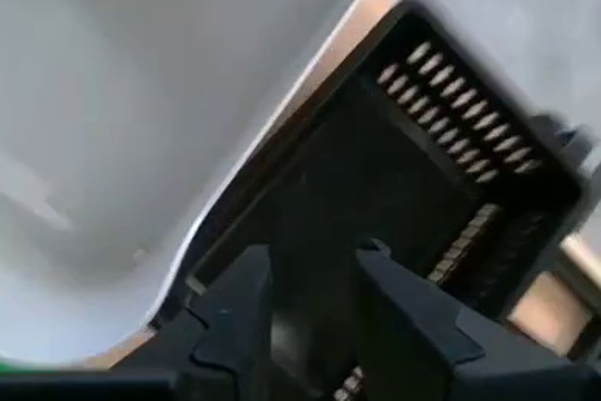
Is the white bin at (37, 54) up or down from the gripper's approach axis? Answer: To aim directly at the white bin at (37, 54), the end effector must shift, in its own frame, up.
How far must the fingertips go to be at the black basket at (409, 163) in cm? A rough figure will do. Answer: Looks like 15cm.
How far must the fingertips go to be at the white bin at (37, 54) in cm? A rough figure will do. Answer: Looks like 14cm.
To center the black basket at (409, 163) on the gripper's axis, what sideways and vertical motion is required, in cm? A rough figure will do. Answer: Move the gripper 6cm to the right and 2cm down.
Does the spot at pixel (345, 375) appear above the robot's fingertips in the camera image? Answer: No.
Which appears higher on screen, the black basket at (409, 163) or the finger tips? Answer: In the picture, the black basket at (409, 163) appears higher than the finger tips.
